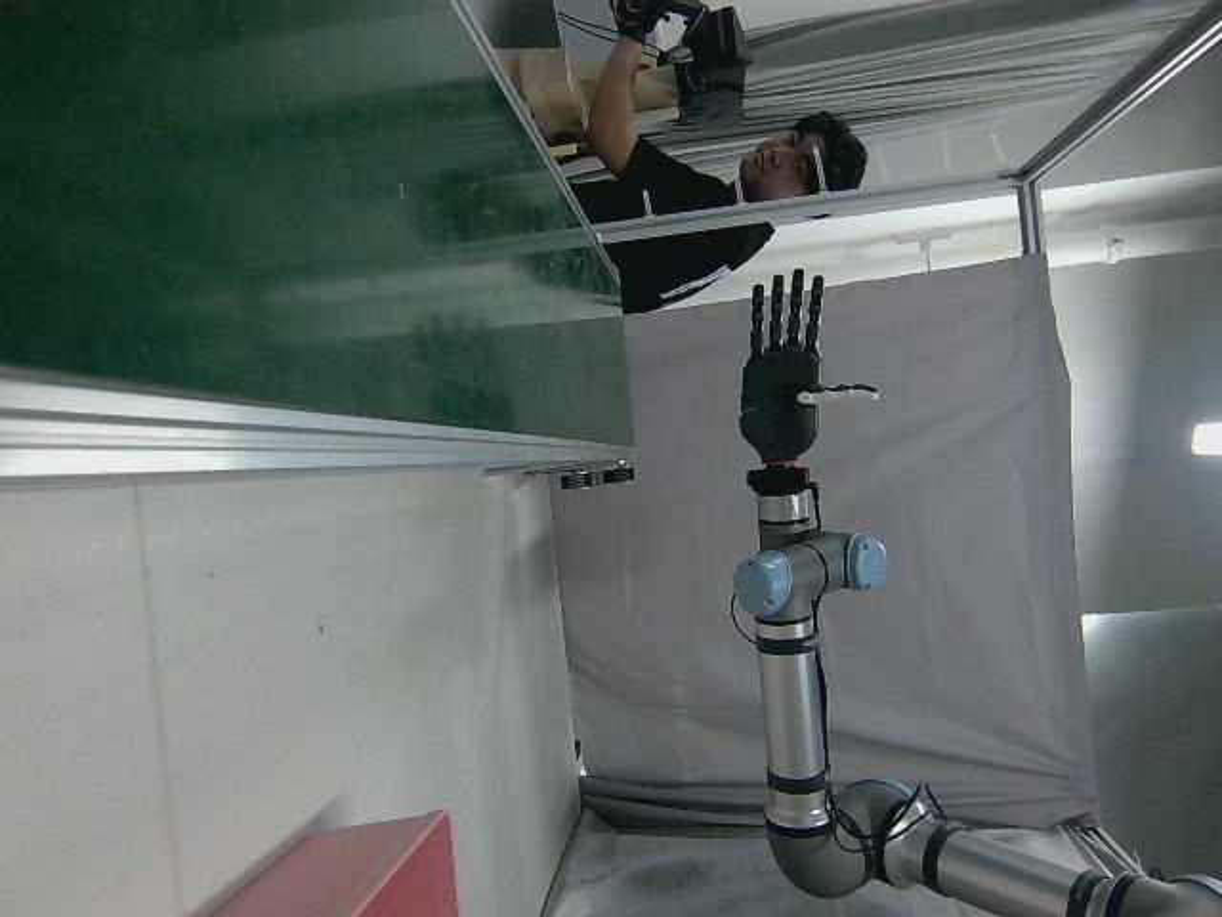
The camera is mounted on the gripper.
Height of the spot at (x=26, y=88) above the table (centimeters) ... 20.8
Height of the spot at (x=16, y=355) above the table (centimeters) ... 20.6
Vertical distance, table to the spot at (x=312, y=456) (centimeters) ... 20.3
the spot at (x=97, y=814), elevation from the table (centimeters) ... 0.0
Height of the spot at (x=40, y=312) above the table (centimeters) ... 20.6
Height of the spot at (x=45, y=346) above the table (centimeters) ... 20.6
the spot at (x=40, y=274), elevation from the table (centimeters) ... 20.7
